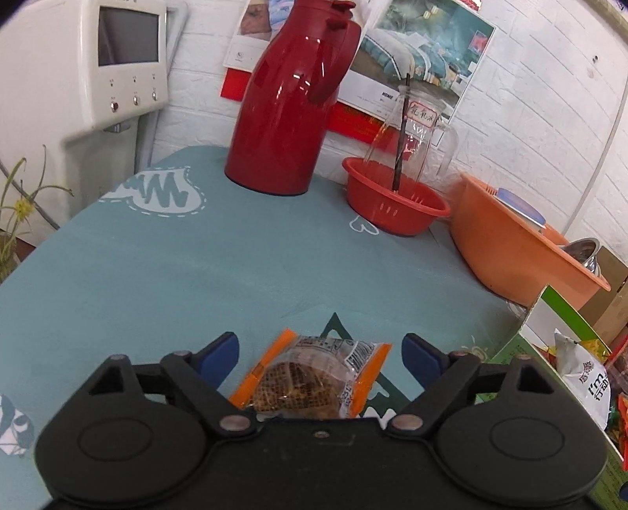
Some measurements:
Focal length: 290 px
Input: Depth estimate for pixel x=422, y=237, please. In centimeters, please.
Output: 44.8
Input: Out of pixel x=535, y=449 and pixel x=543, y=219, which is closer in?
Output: pixel x=535, y=449
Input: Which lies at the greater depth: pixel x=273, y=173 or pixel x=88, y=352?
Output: pixel x=273, y=173
